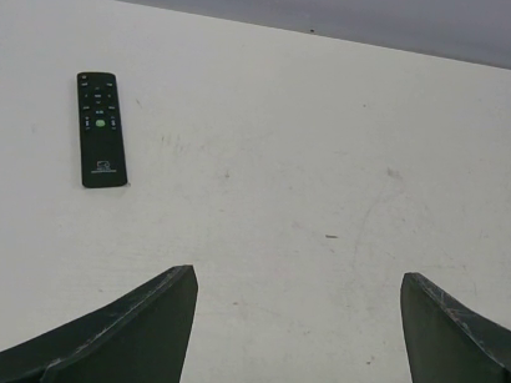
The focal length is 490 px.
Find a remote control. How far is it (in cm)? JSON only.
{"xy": [97, 94], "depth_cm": 51.0}
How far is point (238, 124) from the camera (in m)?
0.55
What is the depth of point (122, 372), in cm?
9.6
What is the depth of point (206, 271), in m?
0.43
